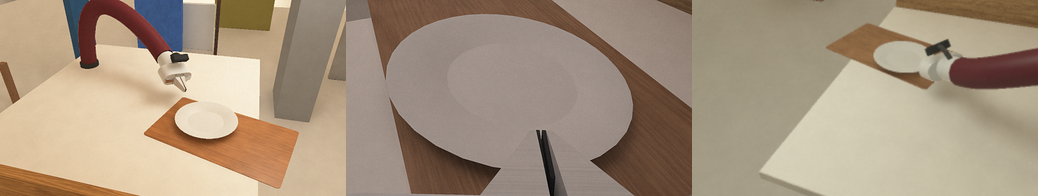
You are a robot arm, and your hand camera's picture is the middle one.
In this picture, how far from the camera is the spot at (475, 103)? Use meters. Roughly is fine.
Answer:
Estimated at 0.21 m.
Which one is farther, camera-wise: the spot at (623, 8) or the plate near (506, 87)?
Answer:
The spot at (623, 8), it's more distant.
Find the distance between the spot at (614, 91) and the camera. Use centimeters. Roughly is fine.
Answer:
It's 24 cm away.
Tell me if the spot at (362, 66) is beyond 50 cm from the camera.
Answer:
no
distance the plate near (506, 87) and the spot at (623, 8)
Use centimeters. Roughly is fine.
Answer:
It's about 34 cm.
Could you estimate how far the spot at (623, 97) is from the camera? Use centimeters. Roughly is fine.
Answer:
Its depth is about 23 cm.
